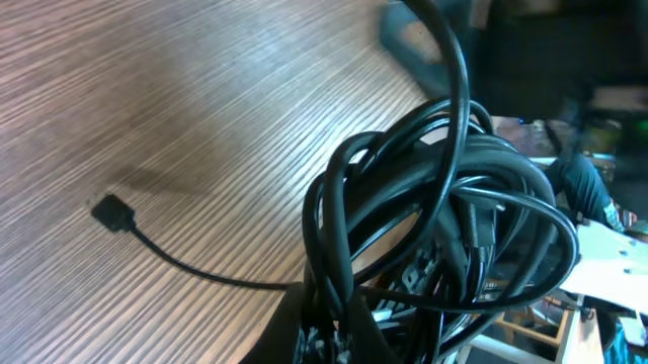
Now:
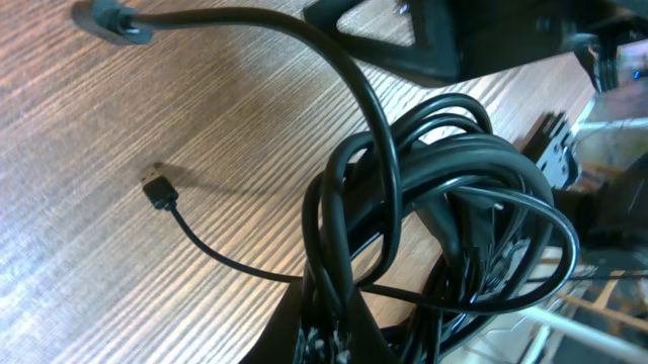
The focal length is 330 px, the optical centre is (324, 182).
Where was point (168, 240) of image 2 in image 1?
[114, 261]
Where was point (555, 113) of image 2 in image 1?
hidden
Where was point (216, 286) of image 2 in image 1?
[162, 309]
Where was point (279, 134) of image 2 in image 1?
[232, 159]
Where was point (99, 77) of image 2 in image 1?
[52, 93]
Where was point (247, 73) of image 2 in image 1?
[205, 100]
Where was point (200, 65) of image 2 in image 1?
[160, 89]
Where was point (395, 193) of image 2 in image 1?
moved
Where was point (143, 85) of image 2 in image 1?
[99, 104]
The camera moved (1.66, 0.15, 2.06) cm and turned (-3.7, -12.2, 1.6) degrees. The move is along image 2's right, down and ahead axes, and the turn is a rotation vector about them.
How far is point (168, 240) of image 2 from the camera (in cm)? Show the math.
Same point in image 1: (114, 261)
Lens distortion: small
Without the rotation = (114, 261) rotated by (3.7, 12.2, -1.6) degrees = (206, 236)
Disparity in x = 206 - 168 = 38 px
Pixels from centre = 206 - 324 = -118 px
Depth = (focal length × move right - pixels from centre × move ahead) / disparity = (330 × 1.66 - (-118) × 2.06) / 38 = (547.8 - (-243.08)) / 38 = 790.88 / 38 = 20.8 cm
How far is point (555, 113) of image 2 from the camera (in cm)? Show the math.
Same point in image 1: hidden, so can't triangulate
Estimated depth ≈ 44.1 cm
